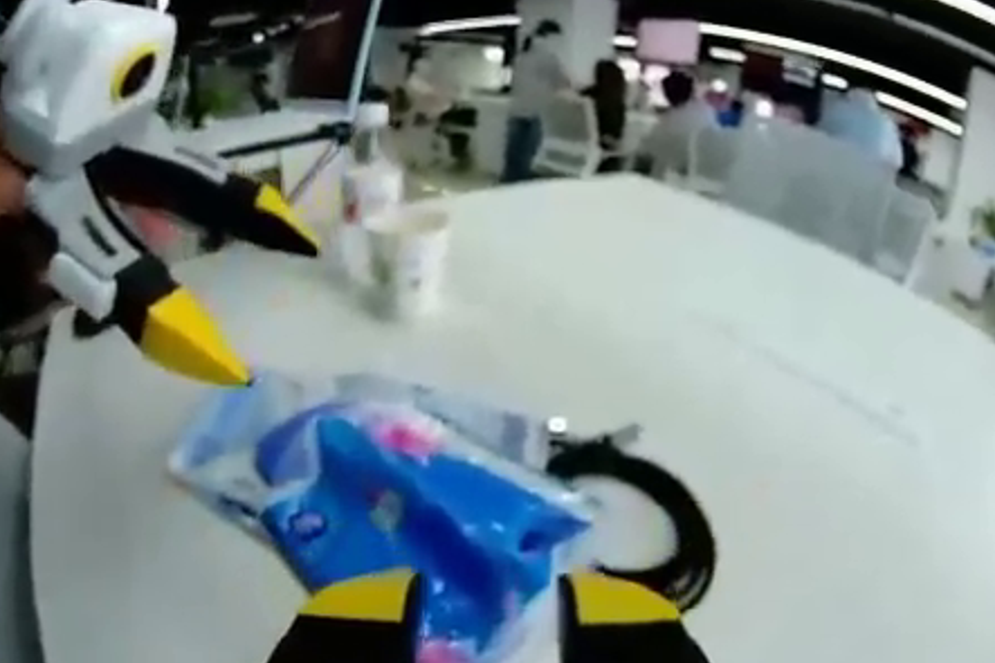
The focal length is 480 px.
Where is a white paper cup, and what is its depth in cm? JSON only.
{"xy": [407, 239], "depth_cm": 35.9}
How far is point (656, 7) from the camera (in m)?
4.123
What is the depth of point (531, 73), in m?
3.107
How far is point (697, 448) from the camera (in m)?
0.287
